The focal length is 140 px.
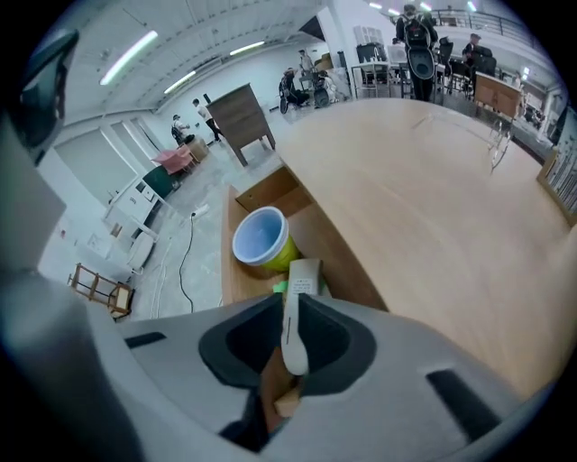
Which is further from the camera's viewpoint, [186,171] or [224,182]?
[186,171]

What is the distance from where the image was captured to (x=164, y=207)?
1.926 m

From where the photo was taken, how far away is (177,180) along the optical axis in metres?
2.458

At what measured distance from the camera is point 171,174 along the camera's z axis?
7.648ft

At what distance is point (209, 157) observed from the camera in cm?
278.4

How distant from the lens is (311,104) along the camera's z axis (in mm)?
2906

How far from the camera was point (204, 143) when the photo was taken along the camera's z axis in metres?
3.357

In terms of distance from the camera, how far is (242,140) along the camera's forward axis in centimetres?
125.2

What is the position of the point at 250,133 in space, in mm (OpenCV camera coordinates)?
(-426, -973, 1235)

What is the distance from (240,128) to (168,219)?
1.529m

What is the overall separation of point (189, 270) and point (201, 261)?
122 mm

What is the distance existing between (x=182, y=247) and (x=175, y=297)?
43.3cm

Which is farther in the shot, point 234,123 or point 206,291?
point 234,123

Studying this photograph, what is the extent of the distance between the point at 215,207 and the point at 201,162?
263.4 centimetres

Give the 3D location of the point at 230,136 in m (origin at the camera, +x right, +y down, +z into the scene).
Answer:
(-0.623, -0.926, 1.183)

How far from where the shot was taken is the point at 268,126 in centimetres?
125.0

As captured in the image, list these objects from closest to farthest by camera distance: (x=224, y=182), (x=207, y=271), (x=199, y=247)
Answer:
(x=207, y=271)
(x=199, y=247)
(x=224, y=182)
